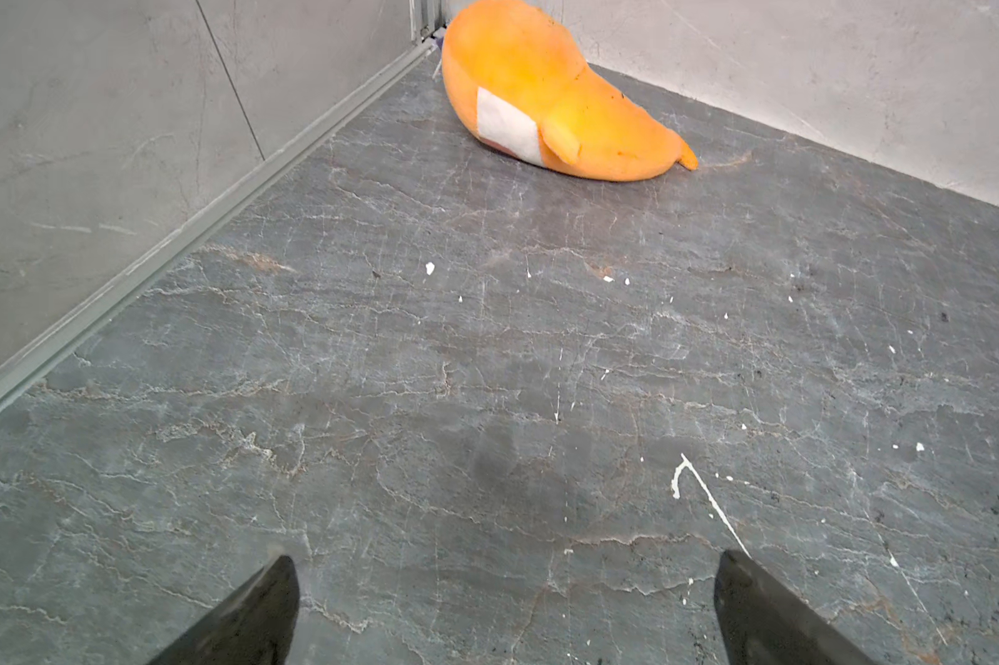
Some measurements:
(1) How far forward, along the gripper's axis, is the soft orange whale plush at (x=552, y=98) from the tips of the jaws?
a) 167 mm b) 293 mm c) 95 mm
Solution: b
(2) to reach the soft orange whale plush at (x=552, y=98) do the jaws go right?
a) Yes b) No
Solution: a
